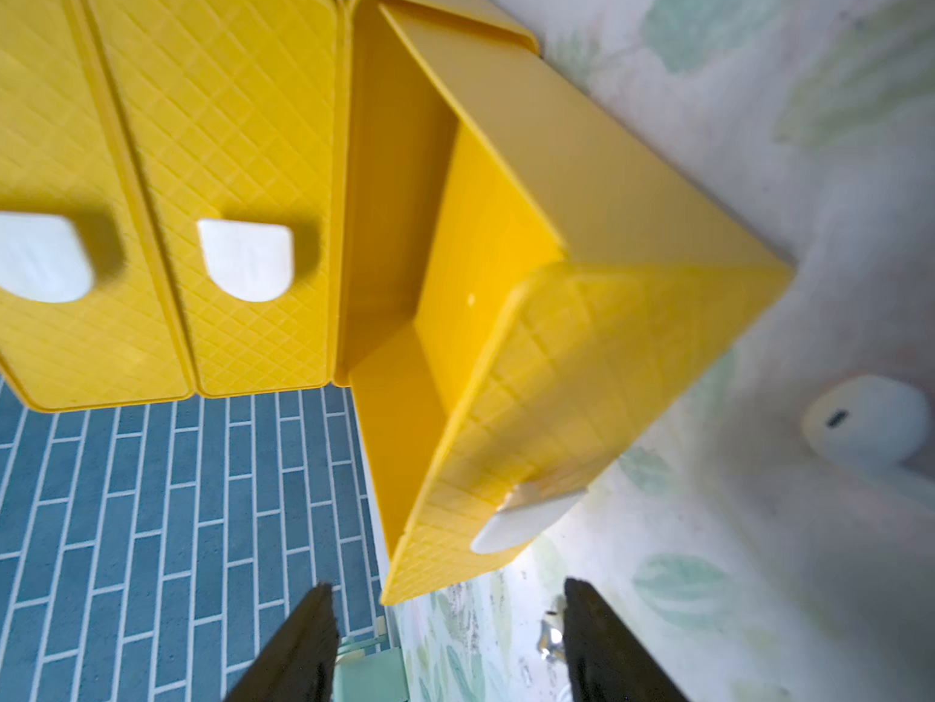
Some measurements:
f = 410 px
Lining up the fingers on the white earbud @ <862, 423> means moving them 0.080 m right and 0.044 m up.
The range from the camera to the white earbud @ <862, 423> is 0.078 m.
